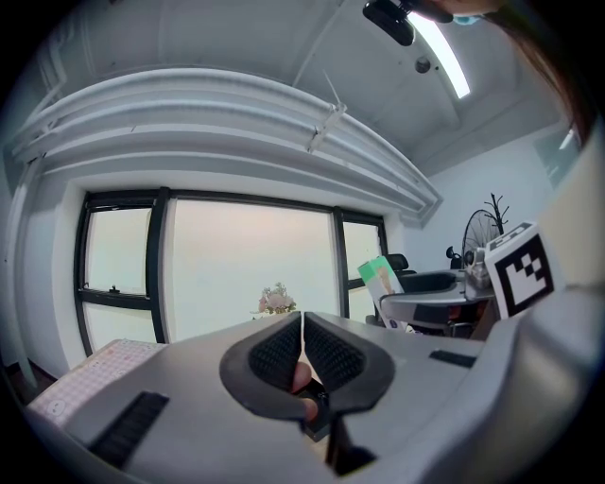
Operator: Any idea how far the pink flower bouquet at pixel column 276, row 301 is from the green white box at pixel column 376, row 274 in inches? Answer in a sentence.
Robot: That's roughly 21.0 inches.
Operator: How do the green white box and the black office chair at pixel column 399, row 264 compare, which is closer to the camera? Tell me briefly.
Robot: the green white box
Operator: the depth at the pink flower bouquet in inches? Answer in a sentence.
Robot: It's about 23.8 inches away.
